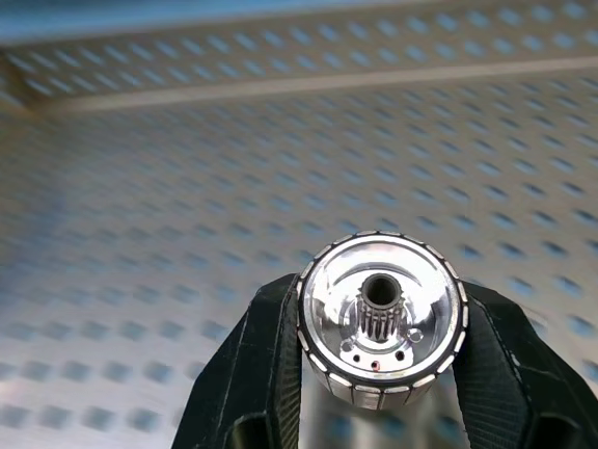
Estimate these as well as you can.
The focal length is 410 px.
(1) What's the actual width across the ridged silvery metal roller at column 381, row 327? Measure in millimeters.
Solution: About 35 millimeters.
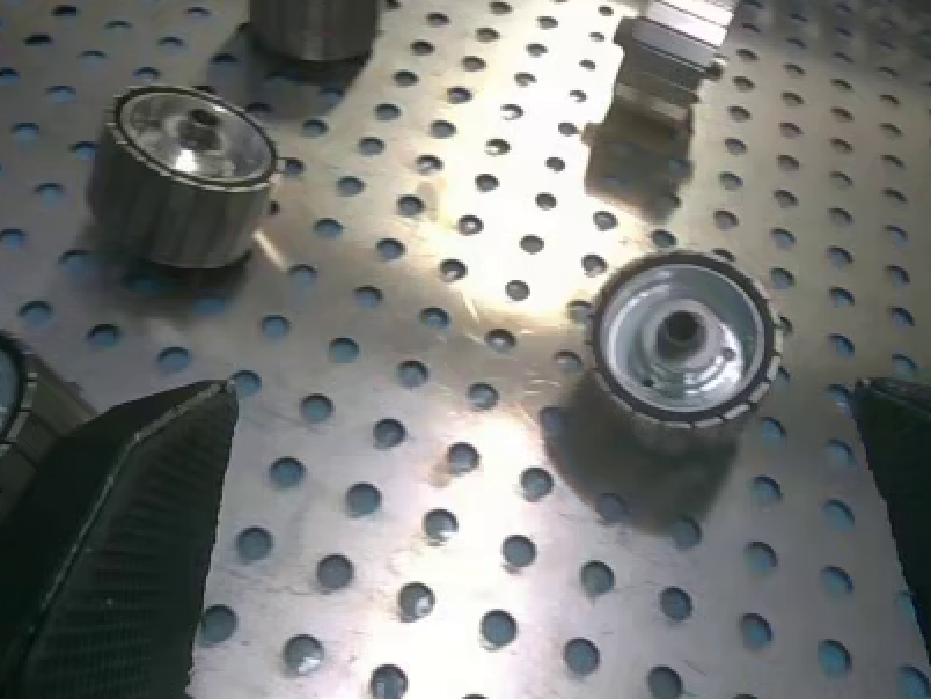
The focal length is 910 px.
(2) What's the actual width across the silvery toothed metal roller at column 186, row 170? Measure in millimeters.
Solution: About 34 millimeters.
